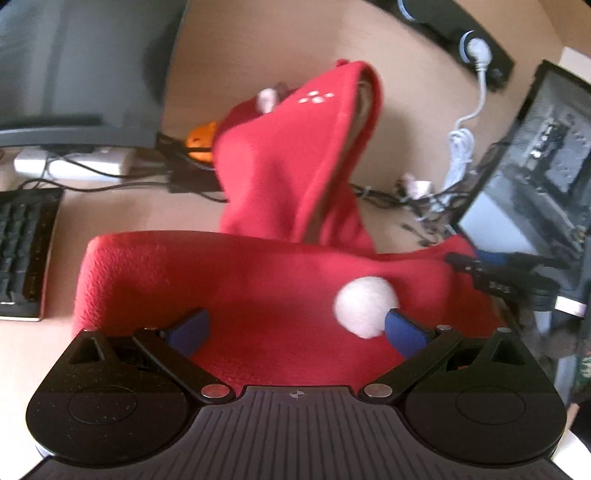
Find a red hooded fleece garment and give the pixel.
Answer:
(229, 280)

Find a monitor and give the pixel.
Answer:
(85,66)

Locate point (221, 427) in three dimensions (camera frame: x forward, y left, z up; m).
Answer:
(0.046, 0.016, -0.039)

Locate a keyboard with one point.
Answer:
(26, 251)

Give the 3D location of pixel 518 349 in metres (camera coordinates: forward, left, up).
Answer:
(0.063, -0.073, -0.037)

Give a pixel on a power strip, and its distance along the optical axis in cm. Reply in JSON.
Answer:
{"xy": [461, 33], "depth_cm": 26.6}

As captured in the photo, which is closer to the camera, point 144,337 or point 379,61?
point 144,337

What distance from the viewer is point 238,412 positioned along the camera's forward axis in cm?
5.1

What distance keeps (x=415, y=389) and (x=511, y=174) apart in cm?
53.2

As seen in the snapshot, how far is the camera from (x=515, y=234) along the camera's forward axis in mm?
386

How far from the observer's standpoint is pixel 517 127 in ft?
1.22

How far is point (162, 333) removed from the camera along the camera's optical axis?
0.09 meters

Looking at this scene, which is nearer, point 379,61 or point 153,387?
point 153,387

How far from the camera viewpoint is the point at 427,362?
0.225 ft

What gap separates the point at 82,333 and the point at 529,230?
22.51 inches

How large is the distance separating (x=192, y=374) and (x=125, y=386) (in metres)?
0.02

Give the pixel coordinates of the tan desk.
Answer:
[406, 110]

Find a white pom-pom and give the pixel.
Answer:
(365, 306)

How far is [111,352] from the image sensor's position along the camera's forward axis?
2.59 inches

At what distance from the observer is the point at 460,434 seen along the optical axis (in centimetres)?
3.8

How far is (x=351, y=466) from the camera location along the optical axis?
3.6 centimetres

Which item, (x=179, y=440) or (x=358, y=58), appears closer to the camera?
(x=179, y=440)

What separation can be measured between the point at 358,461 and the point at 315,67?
397 millimetres
